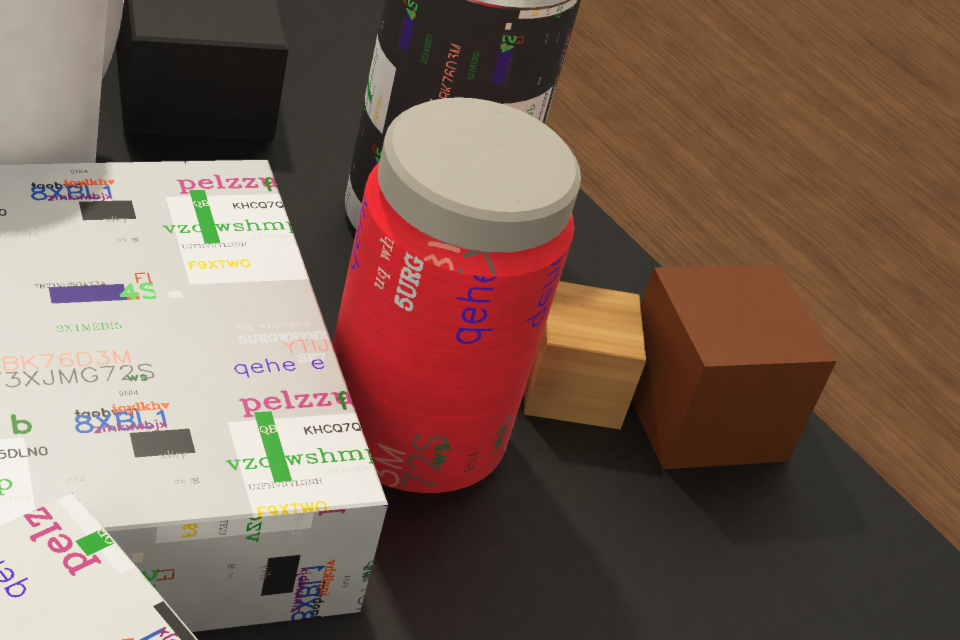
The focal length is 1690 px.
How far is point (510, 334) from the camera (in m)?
0.499
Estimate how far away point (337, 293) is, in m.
0.609
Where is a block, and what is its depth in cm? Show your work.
Location: (727, 365)
Edges: (731, 266), (735, 464)
Apparent size = √((735 - 731)² + (464 - 266)²) = 198 px
Real size ≈ 6.8 cm
Distance = focal length × real size / apparent size = 1690 × 6.8 / 198 = 58.0 cm
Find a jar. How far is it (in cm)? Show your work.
Location: (452, 286)
Edges: (349, 264), (544, 326)
Apparent size = √((544 - 349)² + (326 - 264)²) = 205 px
Real size ≈ 6.2 cm
Distance = focal length × real size / apparent size = 1690 × 6.2 / 205 = 51.1 cm
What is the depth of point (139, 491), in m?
0.456
